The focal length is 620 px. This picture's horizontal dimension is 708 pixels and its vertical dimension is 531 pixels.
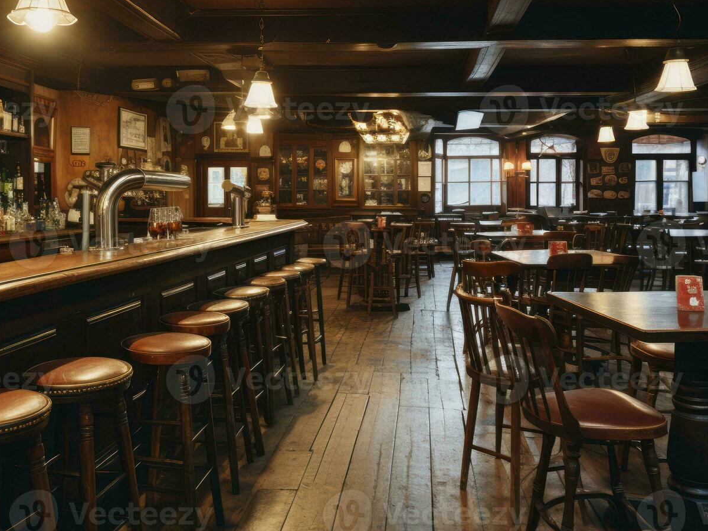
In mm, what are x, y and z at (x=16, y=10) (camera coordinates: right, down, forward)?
(-1483, -1120, 2618)

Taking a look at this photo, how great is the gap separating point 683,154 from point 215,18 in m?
12.2

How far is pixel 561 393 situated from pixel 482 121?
1143 cm

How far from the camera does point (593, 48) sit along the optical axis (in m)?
7.14

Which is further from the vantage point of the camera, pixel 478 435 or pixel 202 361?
pixel 478 435

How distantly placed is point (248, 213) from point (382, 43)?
253 inches

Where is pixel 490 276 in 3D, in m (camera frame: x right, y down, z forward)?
(0.80, 0.06, 3.71)

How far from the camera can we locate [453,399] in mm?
4078

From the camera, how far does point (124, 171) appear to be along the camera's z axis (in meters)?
2.90

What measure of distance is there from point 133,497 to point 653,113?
10.4 m

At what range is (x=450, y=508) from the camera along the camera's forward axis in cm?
261

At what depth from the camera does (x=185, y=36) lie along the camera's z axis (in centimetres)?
568

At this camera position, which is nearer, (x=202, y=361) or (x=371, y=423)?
(x=202, y=361)

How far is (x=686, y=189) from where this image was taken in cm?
1450

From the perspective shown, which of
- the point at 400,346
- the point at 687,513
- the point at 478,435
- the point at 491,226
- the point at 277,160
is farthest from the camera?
the point at 277,160

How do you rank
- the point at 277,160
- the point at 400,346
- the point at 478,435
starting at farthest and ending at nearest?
the point at 277,160, the point at 400,346, the point at 478,435

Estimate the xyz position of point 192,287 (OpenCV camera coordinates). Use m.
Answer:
(-0.91, 0.12, 3.42)

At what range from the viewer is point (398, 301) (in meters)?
8.10

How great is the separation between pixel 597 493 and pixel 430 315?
4936 mm

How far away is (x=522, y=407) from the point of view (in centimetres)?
229

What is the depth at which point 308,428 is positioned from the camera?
3.52 meters

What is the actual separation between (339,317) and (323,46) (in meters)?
2.92

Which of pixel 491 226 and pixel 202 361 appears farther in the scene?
pixel 491 226
